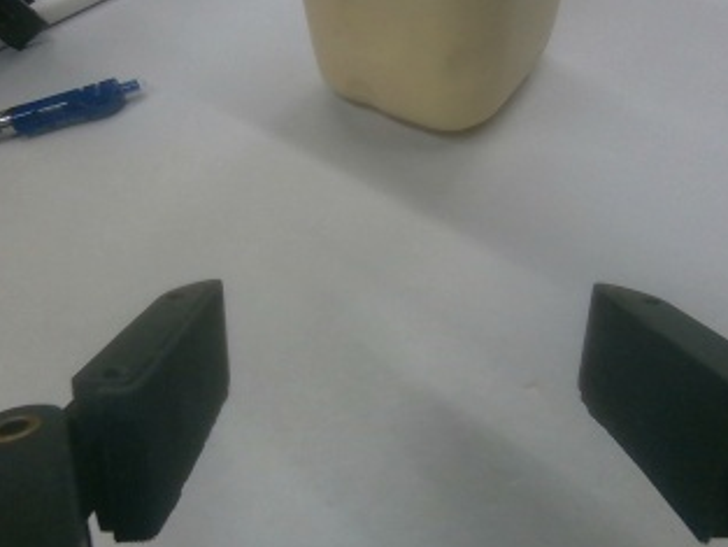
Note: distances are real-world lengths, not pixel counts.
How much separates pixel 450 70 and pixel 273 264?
0.301 feet

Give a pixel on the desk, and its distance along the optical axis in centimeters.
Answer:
[424,285], 17.0 centimeters

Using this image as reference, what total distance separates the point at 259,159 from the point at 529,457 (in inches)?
5.89

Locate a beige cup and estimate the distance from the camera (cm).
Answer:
(429, 52), 17.3 cm

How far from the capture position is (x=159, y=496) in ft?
0.226

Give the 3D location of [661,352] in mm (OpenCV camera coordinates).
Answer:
(46, 12, 78)

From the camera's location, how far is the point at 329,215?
190mm

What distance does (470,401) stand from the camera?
14.7cm

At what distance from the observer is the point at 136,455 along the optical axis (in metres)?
0.065

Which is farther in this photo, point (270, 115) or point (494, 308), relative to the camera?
point (270, 115)

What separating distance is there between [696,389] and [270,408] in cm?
11.1

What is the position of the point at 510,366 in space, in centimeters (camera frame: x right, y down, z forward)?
(4.4, 2.8, 15.2)

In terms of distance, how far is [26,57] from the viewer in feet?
0.874

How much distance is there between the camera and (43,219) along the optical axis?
0.200m

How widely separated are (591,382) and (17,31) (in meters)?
0.317

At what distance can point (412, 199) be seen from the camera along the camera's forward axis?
0.627ft

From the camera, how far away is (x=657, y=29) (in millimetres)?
237

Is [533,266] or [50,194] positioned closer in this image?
[533,266]

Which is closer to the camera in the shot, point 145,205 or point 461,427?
point 461,427
